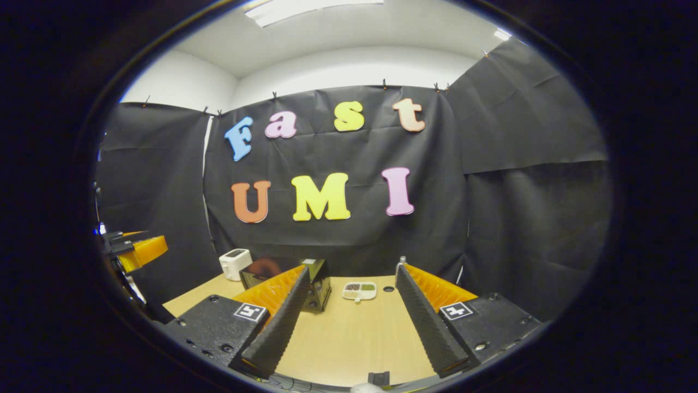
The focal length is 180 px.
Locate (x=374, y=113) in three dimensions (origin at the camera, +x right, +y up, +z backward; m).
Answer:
(0.158, 0.650, -1.018)

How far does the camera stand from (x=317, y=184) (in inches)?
40.49

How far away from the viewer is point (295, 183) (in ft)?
3.413

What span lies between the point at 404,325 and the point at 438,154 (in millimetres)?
1027

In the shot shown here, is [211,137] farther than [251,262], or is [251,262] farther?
[211,137]

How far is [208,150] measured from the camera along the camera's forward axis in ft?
3.512

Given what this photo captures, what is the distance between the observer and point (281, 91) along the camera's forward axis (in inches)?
44.27

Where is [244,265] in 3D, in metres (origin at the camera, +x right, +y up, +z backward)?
(-0.639, -0.443, -0.836)

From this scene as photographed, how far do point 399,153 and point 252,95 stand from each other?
1.474 metres

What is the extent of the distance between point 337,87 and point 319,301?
4.843ft

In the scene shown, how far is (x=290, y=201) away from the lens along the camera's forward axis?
1033mm

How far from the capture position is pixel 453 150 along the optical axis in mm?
912

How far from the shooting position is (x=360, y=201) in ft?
3.248

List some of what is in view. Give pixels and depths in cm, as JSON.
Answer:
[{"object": "oven", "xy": [317, 284], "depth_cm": 57.5}]

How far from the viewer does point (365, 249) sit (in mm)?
974

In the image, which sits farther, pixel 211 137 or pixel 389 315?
pixel 211 137

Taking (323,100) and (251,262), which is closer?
(251,262)

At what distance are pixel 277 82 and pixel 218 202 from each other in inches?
51.09
